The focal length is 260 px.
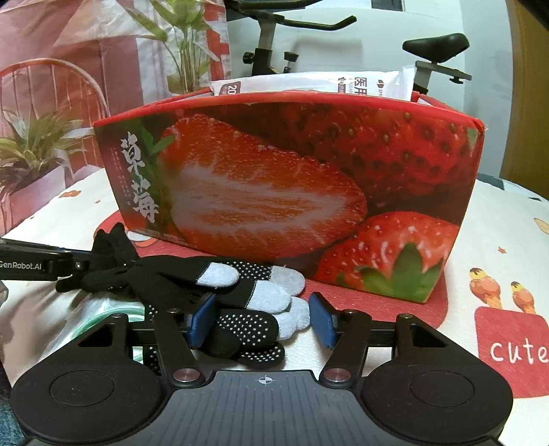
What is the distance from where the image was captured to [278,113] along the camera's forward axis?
4.74 inches

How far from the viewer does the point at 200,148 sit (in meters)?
0.154

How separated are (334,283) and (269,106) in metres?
0.123

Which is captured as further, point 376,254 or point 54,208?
point 54,208

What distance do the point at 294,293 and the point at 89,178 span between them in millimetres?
504

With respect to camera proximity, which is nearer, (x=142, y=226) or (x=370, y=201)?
(x=370, y=201)

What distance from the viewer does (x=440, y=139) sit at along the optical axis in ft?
0.302

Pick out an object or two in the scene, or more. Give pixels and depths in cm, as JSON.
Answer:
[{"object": "strawberry box", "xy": [292, 178], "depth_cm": 14.1}]

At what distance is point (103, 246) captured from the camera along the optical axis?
0.192 meters

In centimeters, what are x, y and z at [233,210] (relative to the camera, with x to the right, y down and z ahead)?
(-2.0, -2.0, 17.3)

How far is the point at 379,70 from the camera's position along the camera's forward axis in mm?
825

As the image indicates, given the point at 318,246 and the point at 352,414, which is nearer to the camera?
the point at 352,414

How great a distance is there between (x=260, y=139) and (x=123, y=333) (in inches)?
4.56

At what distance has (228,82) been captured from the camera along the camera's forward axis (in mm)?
310

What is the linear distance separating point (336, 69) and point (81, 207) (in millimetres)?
1086

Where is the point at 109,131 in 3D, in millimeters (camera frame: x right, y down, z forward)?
(-136, -95, 181)

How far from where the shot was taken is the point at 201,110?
137 millimetres

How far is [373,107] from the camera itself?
0.099 m
